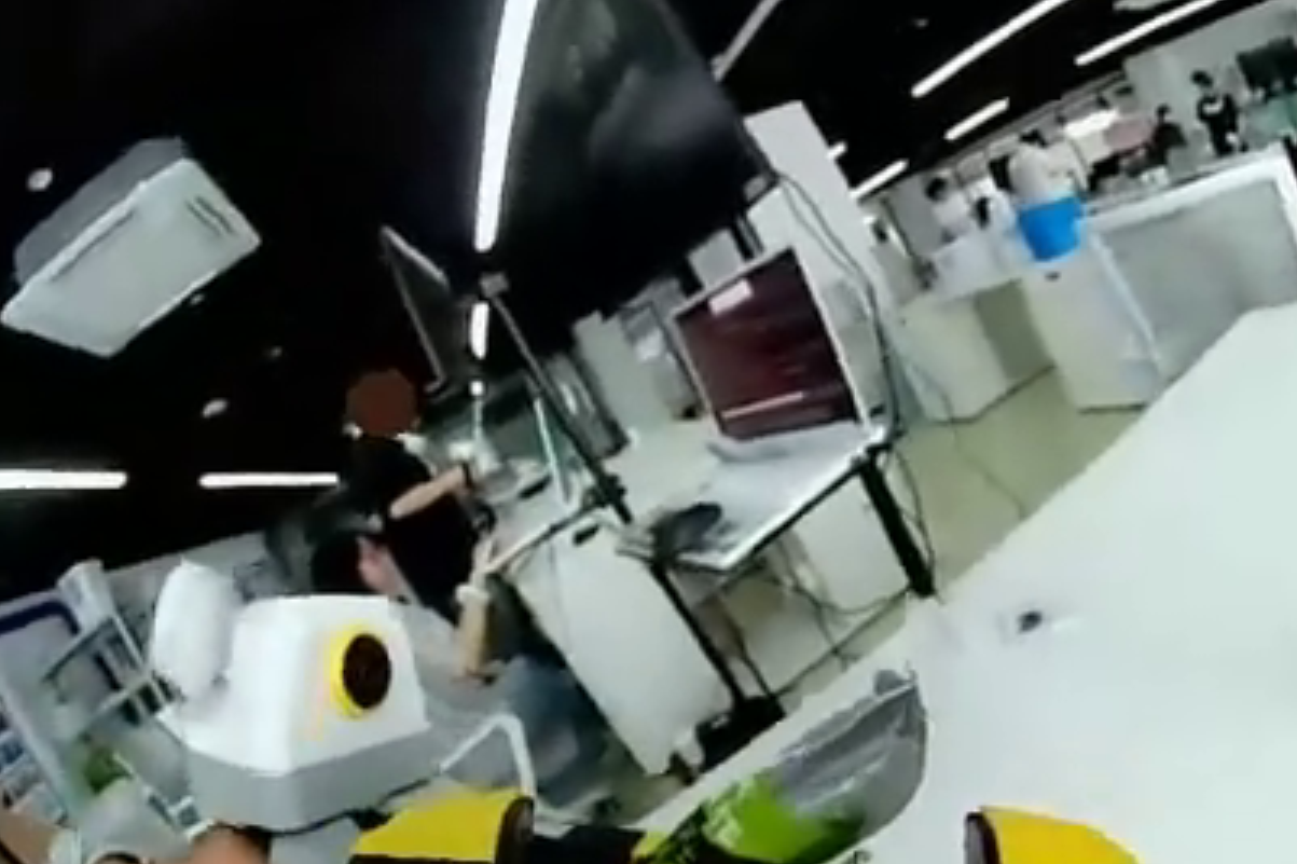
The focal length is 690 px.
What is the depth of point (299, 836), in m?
0.134
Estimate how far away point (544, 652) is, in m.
1.840
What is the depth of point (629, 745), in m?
1.872
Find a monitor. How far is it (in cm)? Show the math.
Pixel: (758, 341)
Edges: (729, 280), (795, 427)
Size in pixels = √((795 - 729)² + (427 - 280)²) = 161 px
Physical size ≈ 20.7 cm
Distance = focal length · physical size / size in pixels = 690 · 20.7 / 161 = 88.7 cm
